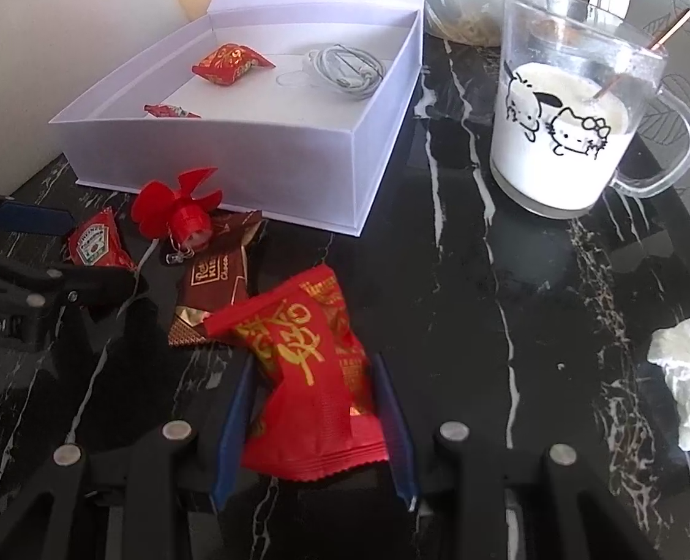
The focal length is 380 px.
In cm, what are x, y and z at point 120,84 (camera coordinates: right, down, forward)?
(-18.2, -15.9, 23.7)

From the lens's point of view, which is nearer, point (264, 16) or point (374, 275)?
point (374, 275)

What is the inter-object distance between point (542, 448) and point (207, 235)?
17.5cm

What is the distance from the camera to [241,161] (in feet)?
0.556

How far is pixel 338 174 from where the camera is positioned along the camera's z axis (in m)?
0.160

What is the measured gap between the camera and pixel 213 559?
4.01 inches

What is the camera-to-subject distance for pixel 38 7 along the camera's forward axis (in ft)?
0.591

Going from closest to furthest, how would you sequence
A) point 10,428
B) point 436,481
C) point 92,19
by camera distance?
point 436,481 → point 10,428 → point 92,19

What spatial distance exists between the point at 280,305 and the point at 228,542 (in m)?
0.090

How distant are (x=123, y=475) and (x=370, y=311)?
4.68 inches

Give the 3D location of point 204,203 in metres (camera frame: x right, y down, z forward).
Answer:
(-0.072, -0.039, 0.181)

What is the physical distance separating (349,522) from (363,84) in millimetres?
273

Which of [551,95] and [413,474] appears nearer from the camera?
[413,474]

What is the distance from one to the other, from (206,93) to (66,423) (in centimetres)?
28.4

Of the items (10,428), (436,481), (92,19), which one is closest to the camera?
(436,481)

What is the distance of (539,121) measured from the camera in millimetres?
145

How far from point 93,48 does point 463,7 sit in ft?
1.242

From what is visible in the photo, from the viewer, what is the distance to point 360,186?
171 mm

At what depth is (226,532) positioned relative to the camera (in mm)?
109

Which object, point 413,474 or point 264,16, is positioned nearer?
point 413,474

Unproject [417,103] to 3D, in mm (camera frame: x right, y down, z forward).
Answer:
(58, -135, 264)

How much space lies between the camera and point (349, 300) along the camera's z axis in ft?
0.542

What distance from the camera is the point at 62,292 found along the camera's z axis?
118 mm
